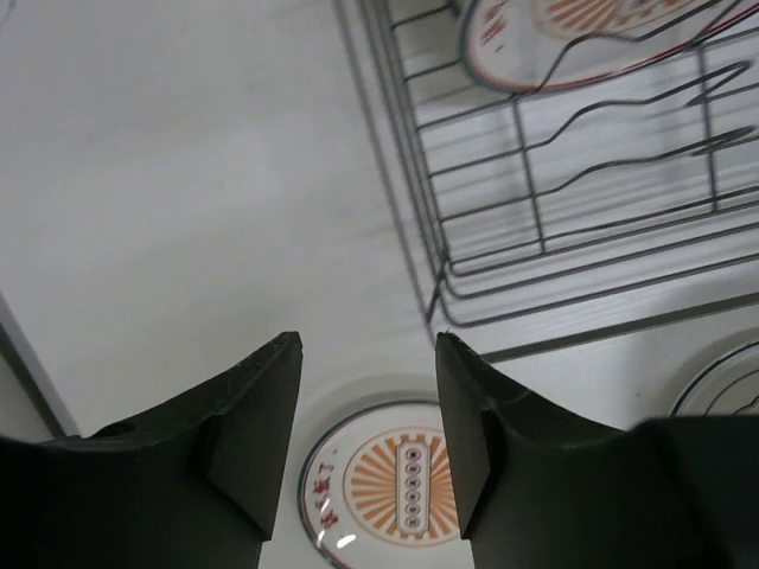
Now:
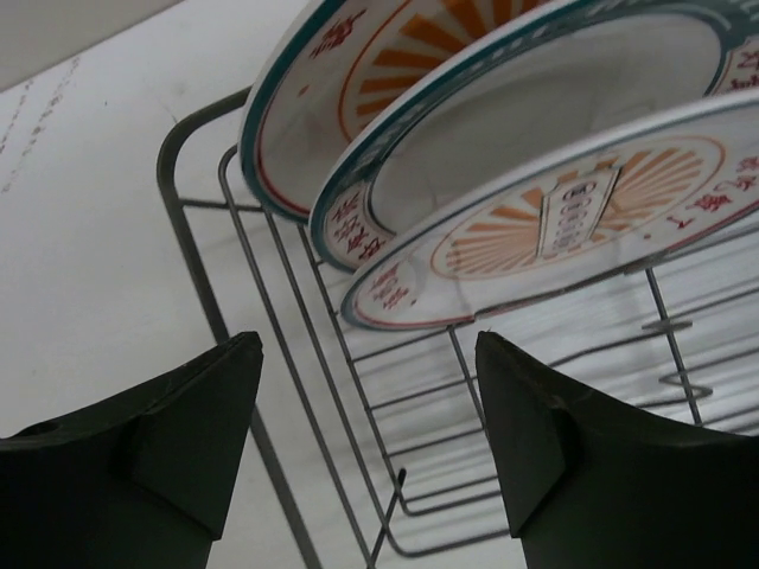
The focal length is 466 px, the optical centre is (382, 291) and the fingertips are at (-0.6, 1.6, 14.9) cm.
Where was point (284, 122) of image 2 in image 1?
out of view
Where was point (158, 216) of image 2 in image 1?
out of view
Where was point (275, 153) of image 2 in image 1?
out of view
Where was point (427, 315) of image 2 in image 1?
[503, 73]
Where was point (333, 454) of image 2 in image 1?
[401, 223]
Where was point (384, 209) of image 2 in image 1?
out of view
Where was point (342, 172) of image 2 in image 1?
out of view
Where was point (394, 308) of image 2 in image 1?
[486, 46]
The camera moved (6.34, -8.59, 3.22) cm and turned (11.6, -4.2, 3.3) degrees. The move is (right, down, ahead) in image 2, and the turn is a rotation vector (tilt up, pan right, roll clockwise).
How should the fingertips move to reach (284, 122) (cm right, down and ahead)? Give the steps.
In image 1: out of view, so can't triangulate
Depth ≈ 13.1 cm
Right of the camera = (x − centre x) × depth ÷ focal length = (284 − 382) × 13.1 ÷ 466 = -2.8 cm
Down from the camera = (y − centre y) × depth ÷ focal length = (122 − 291) × 13.1 ÷ 466 = -4.8 cm
Offset = (right, down, depth) − fingertips = (-2.8, -4.8, 13.1) − (-0.6, 1.6, 14.9) = (-2.2, -6.4, -1.8) cm
Is that point where the fingertips would close? no
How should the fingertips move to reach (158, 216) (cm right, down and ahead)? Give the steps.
In image 1: out of view, so can't triangulate
Depth ≈ 30.1 cm
Right of the camera ≈ -14.7 cm
Down from the camera ≈ -4.9 cm
Offset = (right, down, depth) − fingertips = (-14.7, -4.9, 30.1) − (-0.6, 1.6, 14.9) = (-14.1, -6.5, 15.2) cm
Is that point where the fingertips would close? no
